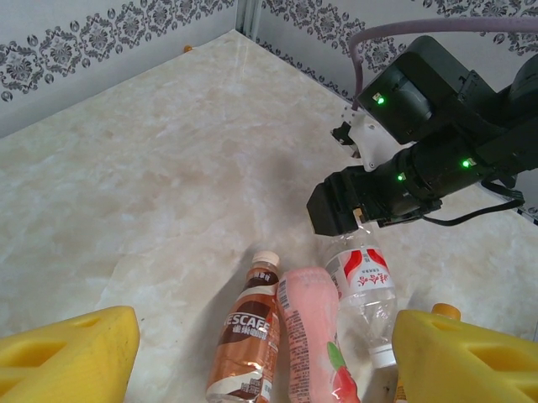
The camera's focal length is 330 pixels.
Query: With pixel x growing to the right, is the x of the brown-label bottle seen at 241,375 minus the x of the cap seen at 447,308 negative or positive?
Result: negative
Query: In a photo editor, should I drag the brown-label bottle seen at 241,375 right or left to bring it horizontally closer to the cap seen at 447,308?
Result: right
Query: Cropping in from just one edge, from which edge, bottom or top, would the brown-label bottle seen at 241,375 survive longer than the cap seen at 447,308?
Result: top
